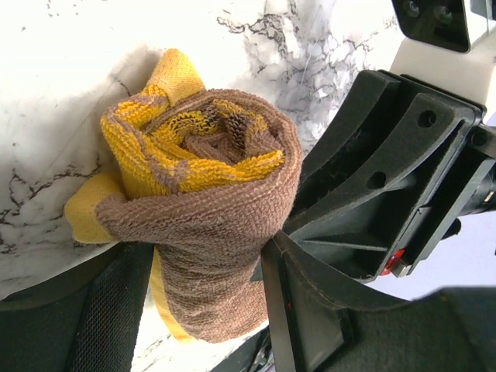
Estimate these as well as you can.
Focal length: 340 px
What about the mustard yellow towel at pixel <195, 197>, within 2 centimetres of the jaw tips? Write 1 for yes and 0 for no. 0
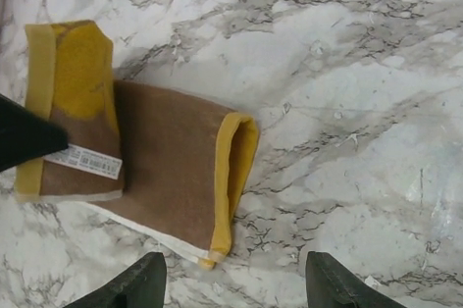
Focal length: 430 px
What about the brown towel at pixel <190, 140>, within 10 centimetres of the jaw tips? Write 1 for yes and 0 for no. 0
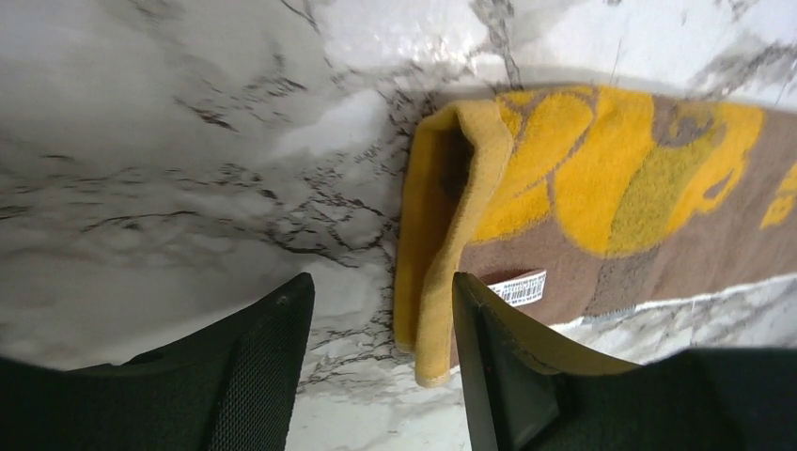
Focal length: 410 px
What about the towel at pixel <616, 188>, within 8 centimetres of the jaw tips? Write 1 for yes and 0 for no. 0
